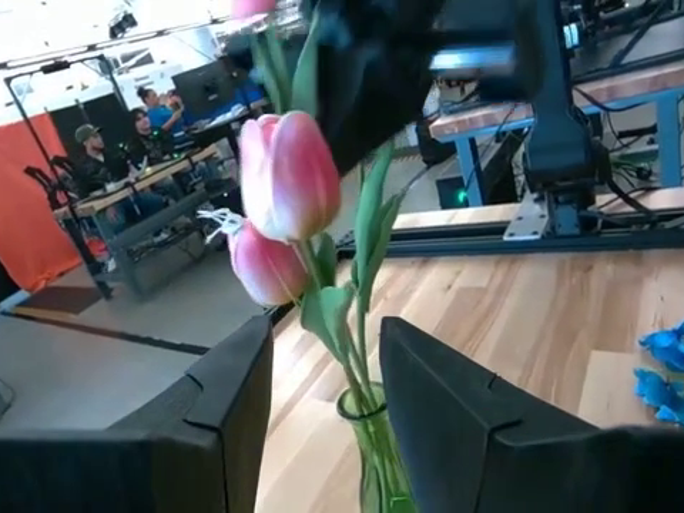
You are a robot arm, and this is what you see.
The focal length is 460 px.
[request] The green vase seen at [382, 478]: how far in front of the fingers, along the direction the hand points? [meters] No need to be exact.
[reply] Still 0.14 m.
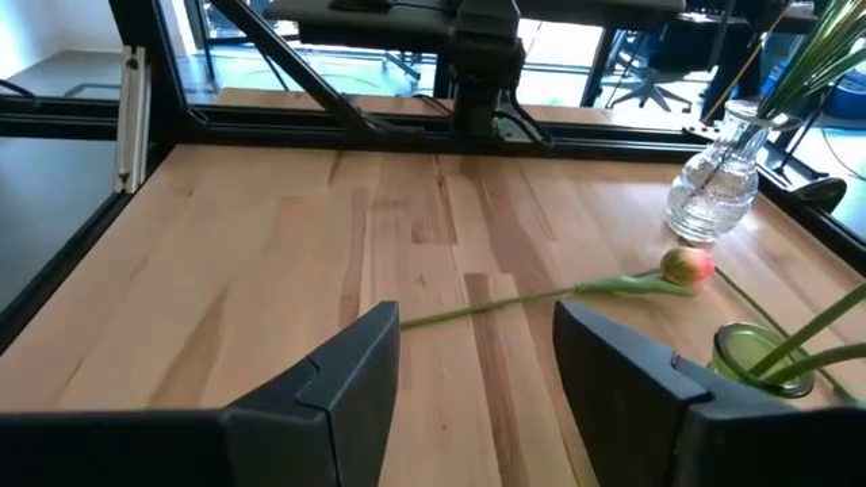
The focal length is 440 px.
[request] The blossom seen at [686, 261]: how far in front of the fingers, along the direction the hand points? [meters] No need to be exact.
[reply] Still 0.27 m.
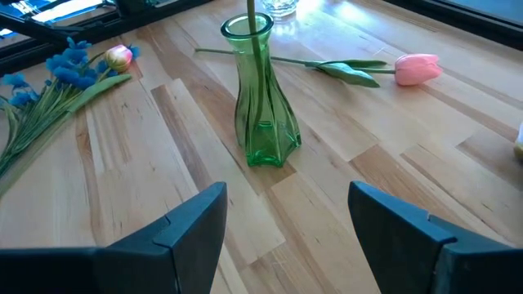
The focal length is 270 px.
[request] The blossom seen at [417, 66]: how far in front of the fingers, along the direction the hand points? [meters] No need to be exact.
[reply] Still 0.21 m.
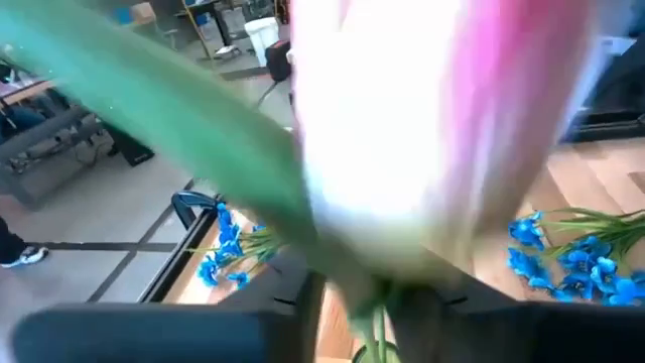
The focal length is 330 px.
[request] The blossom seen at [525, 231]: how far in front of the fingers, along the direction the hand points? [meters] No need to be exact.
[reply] Still 0.24 m.
